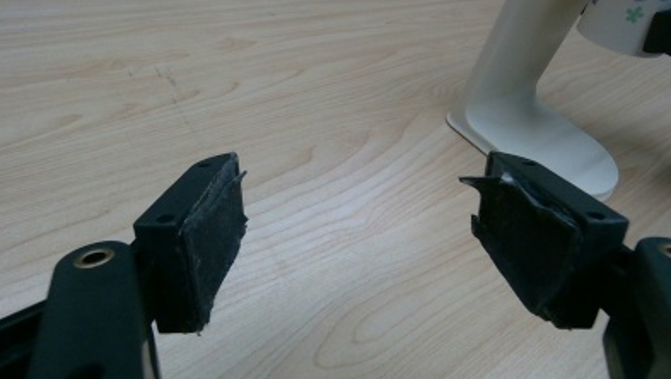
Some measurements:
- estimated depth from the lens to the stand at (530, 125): 12.4 inches
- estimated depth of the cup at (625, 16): 8.4 inches
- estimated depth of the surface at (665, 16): 8.0 inches
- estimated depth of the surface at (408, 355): 7.0 inches
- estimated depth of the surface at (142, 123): 10.2 inches
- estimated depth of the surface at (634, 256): 2.7 inches
